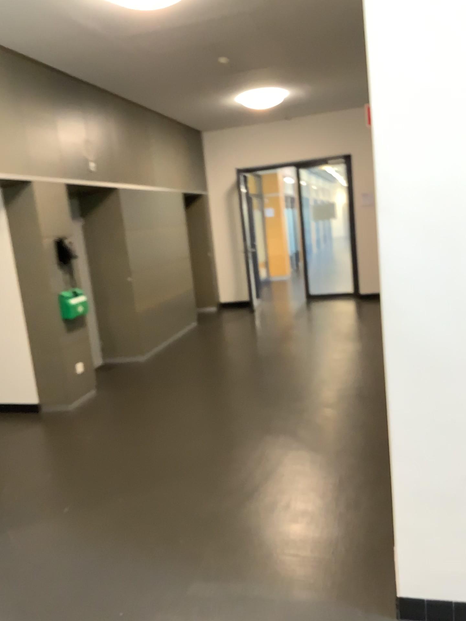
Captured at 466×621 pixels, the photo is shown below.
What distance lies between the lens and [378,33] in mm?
1656

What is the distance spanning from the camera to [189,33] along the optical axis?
13.8ft

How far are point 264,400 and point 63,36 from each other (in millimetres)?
3338

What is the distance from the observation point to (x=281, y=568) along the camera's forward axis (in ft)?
7.75

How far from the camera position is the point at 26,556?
105 inches

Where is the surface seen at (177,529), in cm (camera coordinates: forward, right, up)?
(274, -29, -114)

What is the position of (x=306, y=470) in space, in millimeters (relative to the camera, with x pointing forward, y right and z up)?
(3201, 444, -975)

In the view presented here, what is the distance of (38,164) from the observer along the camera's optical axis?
14.6 ft

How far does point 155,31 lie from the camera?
4.09m

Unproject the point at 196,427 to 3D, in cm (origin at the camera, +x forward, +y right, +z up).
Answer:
(408, -28, -91)

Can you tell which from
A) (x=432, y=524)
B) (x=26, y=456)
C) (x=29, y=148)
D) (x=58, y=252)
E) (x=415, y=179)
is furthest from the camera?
(x=58, y=252)

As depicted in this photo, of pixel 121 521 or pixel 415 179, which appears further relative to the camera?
pixel 121 521

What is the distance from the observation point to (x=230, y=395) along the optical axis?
469 centimetres

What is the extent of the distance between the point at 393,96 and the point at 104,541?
2438mm

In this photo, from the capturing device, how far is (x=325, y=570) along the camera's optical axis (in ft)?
7.60

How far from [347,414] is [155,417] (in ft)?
5.14

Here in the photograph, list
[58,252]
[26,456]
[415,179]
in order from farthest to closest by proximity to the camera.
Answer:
[58,252] → [26,456] → [415,179]

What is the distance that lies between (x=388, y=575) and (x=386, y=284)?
1.28 meters

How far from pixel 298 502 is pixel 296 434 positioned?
0.88m

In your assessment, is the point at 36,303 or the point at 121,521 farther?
the point at 36,303

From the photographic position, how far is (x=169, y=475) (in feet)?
10.9

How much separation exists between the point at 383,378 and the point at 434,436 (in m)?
0.26

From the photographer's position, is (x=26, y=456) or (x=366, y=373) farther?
(x=366, y=373)
